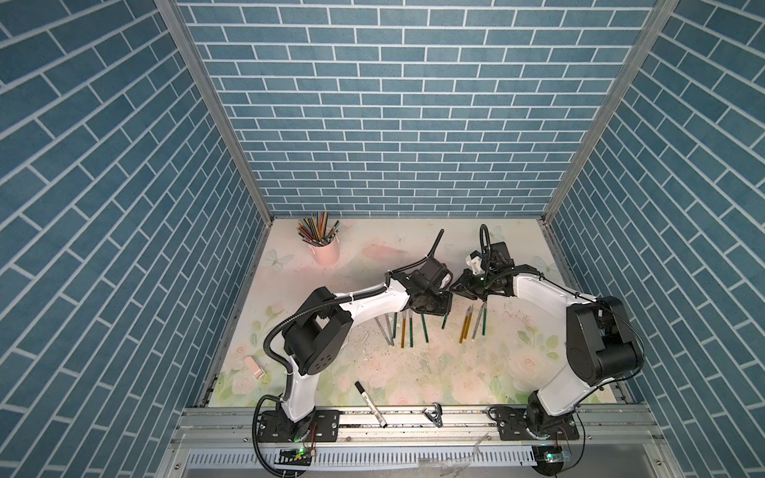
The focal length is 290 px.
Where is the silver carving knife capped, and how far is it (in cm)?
(478, 324), 93.3 cm
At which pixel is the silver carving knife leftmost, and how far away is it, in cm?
(386, 328), 92.4 cm
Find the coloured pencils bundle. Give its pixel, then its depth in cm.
(312, 230), 100.3 cm
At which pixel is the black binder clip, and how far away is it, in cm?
(435, 417), 76.0 cm
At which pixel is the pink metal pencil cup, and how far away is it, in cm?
(329, 255), 103.4 cm
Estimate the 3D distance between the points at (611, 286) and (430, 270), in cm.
62.1
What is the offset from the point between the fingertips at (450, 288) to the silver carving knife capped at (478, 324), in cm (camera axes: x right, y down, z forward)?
8.9, 11.6, 0.1
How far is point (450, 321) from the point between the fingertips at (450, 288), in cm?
11.0
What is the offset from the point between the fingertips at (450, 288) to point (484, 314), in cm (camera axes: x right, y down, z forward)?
11.7, 8.9, 2.7
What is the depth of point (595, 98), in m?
0.900
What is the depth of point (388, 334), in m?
0.912
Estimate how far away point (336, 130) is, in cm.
97.3
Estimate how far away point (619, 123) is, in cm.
88.0
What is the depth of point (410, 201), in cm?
120.5
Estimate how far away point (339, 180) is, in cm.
112.4
